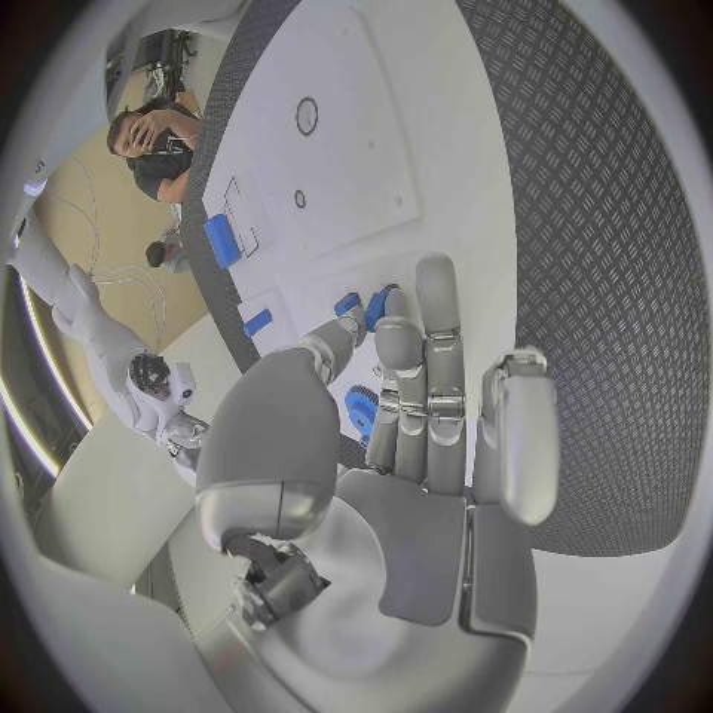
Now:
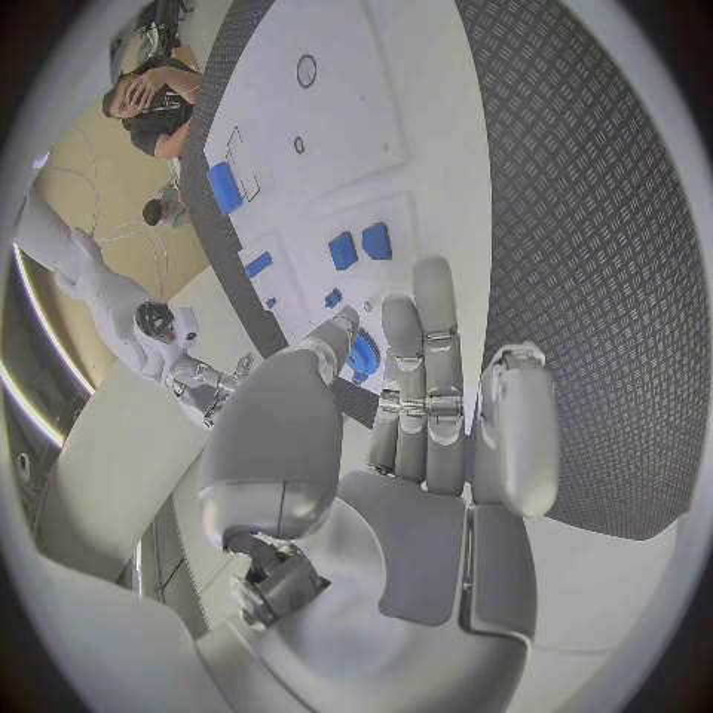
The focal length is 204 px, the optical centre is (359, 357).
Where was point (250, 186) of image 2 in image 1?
[248, 241]
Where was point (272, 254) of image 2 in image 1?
[273, 312]
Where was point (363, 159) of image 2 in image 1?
[372, 214]
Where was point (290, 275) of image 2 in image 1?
[292, 335]
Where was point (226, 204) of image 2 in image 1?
[224, 258]
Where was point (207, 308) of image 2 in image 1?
[206, 356]
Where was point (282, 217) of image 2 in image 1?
[283, 275]
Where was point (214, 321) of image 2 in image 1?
[214, 370]
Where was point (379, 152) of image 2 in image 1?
[390, 206]
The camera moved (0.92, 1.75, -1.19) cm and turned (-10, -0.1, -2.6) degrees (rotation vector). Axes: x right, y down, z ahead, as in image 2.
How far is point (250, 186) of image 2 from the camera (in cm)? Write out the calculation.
Match in image 1: (248, 241)
Lens distortion: too large to triangulate
Depth ≈ 17.4 cm
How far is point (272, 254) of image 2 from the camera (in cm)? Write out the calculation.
Match in image 1: (273, 312)
Lens distortion: too large to triangulate
Depth ≈ 23.8 cm
